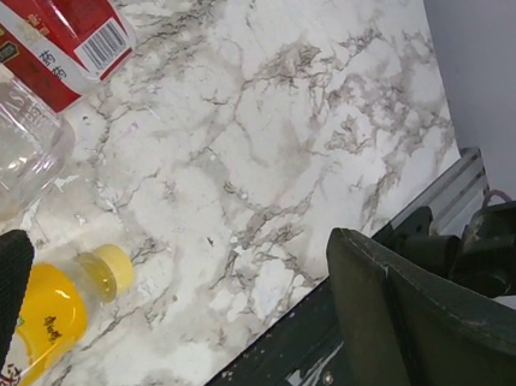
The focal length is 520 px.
### What lateral correction lines the TCP up with the yellow bottle @ (72, 287)? (Unit: cm)
5.9 cm left

### How far does the hand need to go straight ahead to be even with the yellow bottle @ (72, 287)? (Unit: cm)
about 4.5 cm

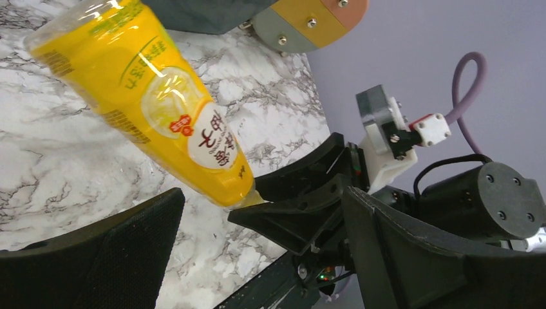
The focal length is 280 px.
### What lateral correction lines the TCP up with the yellow bottle @ (105, 47)? (Unit: cm)
7.8 cm left

### How far does the hand need to go straight ahead to be even with the yellow bottle @ (105, 47)? (Unit: cm)
about 5.2 cm

